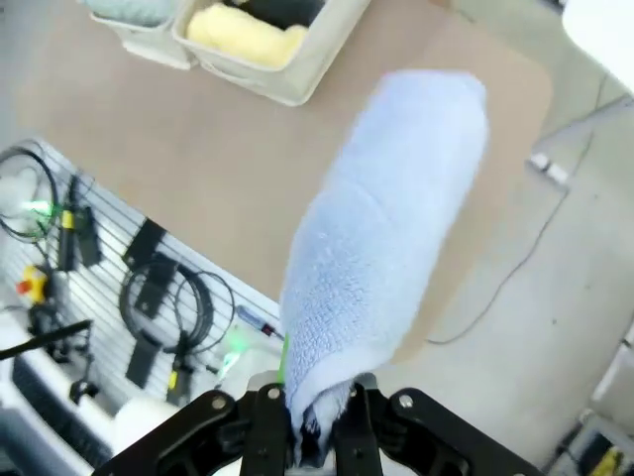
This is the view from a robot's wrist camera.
distance from the surface at (361, 307) to the surface at (200, 178) is roughly 54.9 cm
By my estimate, the surface at (170, 144) is 59.7 cm from the camera.
The range from the camera to the surface at (200, 178) is 59.1 cm.
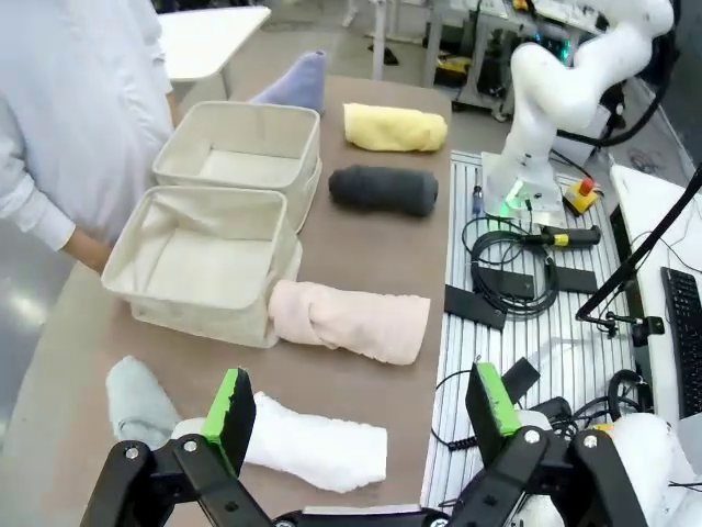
distance from the white towel seen at (318, 449) to the surface at (462, 321) is roughly 45.8 cm
By my estimate, the table seen at (362, 239) is 74.6 cm from the camera.
The range from the camera to the surface at (158, 232) is 70.1 cm.
